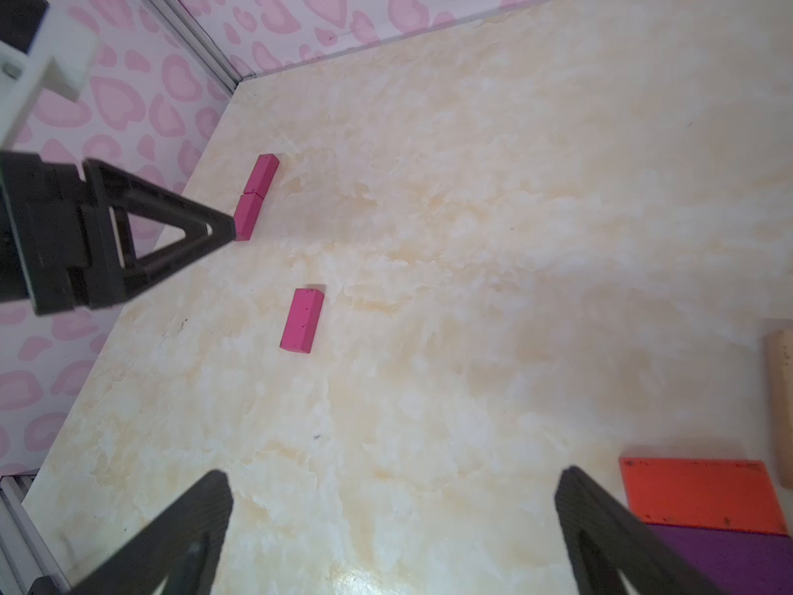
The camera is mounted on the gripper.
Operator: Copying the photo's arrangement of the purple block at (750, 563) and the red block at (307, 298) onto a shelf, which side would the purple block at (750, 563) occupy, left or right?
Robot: right
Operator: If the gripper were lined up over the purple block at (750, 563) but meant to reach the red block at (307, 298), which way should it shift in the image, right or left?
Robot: left
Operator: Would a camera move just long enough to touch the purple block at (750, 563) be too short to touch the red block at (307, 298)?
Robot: yes
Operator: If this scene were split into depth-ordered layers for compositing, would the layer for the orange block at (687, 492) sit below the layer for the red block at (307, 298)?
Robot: no
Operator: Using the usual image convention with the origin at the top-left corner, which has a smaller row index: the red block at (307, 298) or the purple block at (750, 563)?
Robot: the red block
